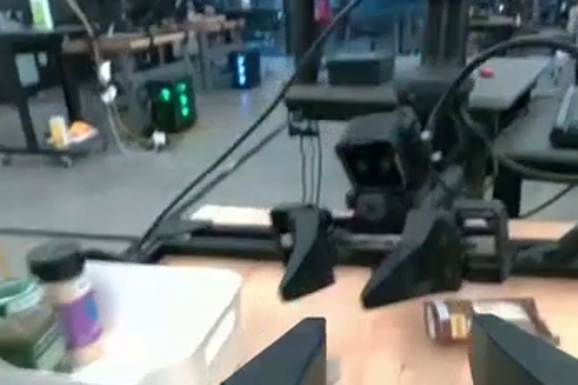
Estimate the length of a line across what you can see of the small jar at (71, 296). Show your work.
True span ≈ 11.3 cm
Opposite edges: (47, 244), (99, 356)
Apparent span = √((99 − 47)² + (356 − 244)²) = 123 px
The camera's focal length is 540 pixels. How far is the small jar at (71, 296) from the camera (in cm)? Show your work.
Depth = focal length × true span ÷ apparent span = 540 × 11.3 ÷ 123 = 49.6 cm
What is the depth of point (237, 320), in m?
0.477
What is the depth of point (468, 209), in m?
0.346
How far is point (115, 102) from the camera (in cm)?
438.9
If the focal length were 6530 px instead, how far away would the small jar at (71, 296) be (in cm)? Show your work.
Depth = focal length × true span ÷ apparent span = 6530 × 11.3 ÷ 123 = 599.9 cm
